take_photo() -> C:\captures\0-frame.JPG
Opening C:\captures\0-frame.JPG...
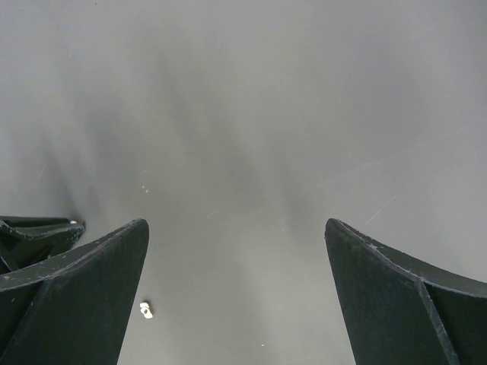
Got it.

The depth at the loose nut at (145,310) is 29 cm.
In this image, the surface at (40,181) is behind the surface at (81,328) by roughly 22 cm.
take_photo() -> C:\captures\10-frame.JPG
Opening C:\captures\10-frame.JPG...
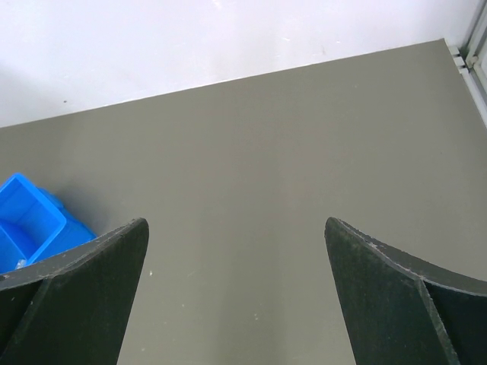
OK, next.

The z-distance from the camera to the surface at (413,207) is 41 cm.
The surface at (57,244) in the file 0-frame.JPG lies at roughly 26 cm from the camera.
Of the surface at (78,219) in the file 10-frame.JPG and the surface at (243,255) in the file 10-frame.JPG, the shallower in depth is the surface at (243,255) in the file 10-frame.JPG.
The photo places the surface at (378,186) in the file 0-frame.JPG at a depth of 24 cm.
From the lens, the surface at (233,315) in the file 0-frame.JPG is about 27 cm away.
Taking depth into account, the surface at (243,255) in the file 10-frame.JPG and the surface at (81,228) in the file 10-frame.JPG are 28 cm apart.
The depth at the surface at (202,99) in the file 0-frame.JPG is 27 cm.
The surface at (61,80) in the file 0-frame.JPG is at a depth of 29 cm.
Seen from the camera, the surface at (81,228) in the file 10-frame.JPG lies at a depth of 50 cm.
